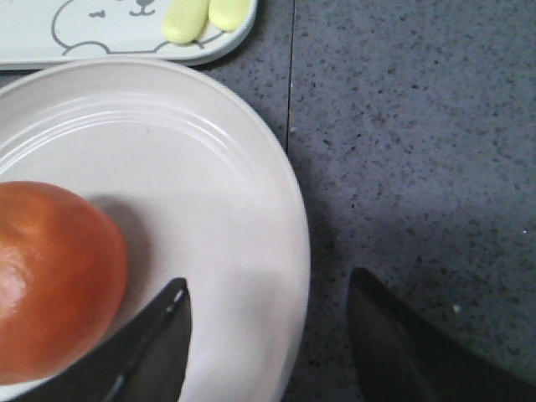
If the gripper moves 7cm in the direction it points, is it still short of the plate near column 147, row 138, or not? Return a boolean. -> True
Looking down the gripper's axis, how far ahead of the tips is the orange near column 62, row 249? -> 1.8cm.
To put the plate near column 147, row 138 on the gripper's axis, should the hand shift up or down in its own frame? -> Up.
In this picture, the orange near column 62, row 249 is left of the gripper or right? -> Left.
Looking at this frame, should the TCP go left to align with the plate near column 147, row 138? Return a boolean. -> True
